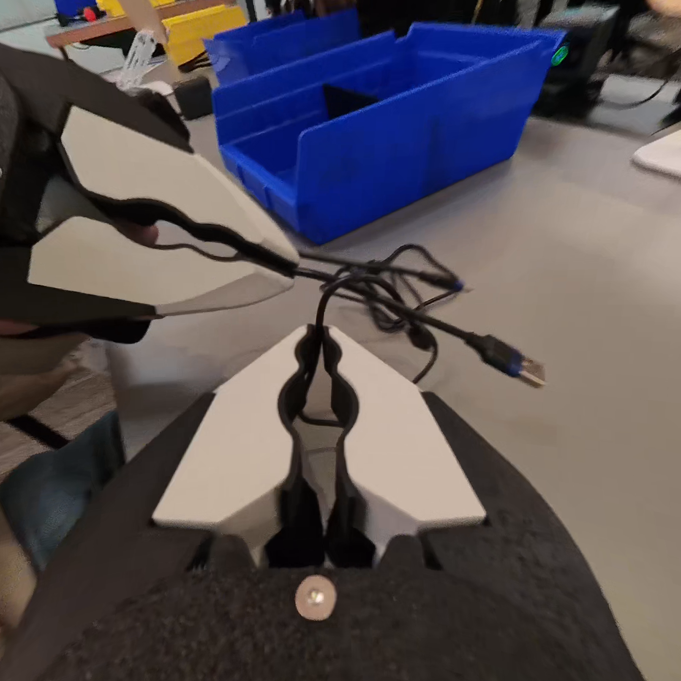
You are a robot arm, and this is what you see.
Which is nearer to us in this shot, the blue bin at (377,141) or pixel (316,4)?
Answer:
The blue bin at (377,141) is closer to the camera.
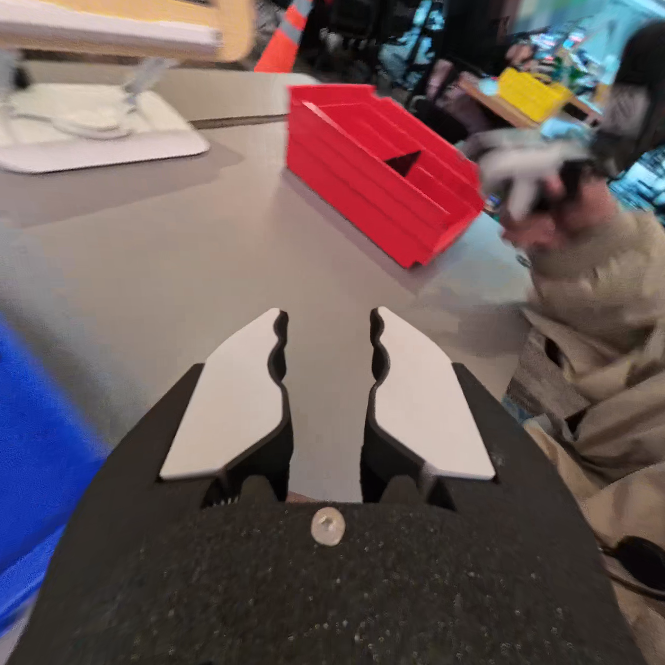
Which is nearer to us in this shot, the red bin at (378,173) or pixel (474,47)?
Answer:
The red bin at (378,173) is closer to the camera.
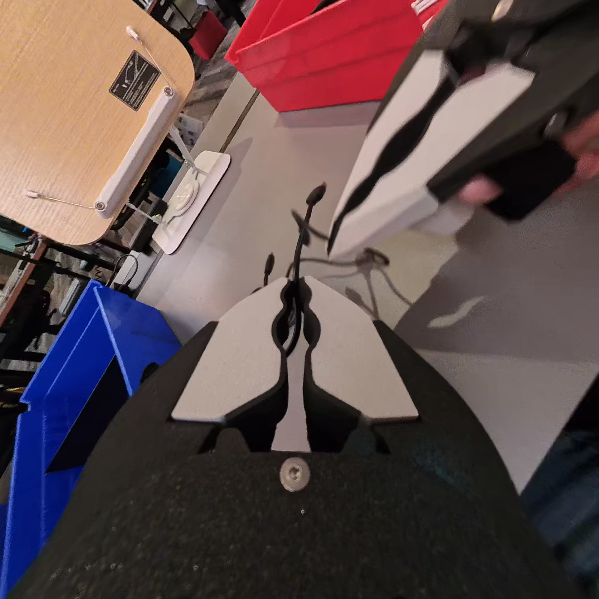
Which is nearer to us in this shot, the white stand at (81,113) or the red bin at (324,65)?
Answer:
The red bin is closer to the camera.
